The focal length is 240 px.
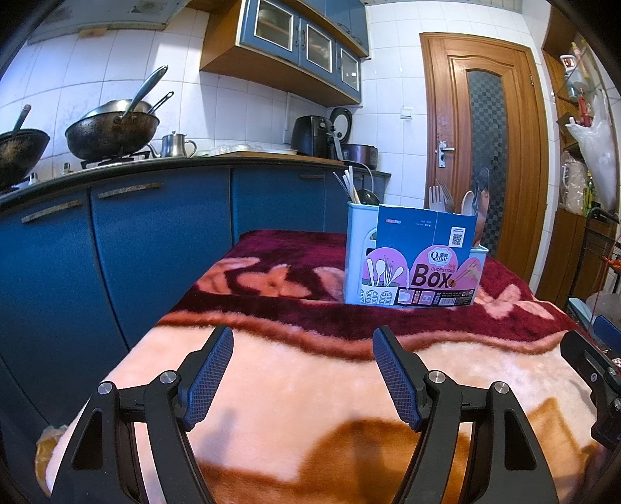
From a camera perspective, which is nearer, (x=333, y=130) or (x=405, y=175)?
(x=333, y=130)

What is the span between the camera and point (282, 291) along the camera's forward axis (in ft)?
1.059

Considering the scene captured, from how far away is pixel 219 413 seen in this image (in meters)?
0.130

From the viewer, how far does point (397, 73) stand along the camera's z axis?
1188mm

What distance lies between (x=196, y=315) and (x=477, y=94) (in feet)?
5.885

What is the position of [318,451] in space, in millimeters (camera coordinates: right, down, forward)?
(7, 108, 109)

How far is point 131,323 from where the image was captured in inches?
18.17

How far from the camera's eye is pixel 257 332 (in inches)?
8.44

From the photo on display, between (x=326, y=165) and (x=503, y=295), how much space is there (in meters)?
0.804

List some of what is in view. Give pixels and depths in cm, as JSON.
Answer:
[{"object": "utensil box", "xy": [413, 267], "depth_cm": 24.5}, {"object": "blanket", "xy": [310, 388], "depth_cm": 15.7}]

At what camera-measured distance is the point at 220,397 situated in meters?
0.143

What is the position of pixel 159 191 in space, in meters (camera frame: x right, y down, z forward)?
(-0.331, -0.169, 0.454)

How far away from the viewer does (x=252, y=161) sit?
0.627 metres

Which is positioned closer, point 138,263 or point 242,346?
point 242,346

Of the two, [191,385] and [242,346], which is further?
[242,346]

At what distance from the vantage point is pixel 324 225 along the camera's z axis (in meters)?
1.041

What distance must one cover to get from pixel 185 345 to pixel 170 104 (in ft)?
3.572

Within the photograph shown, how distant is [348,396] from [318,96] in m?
1.706
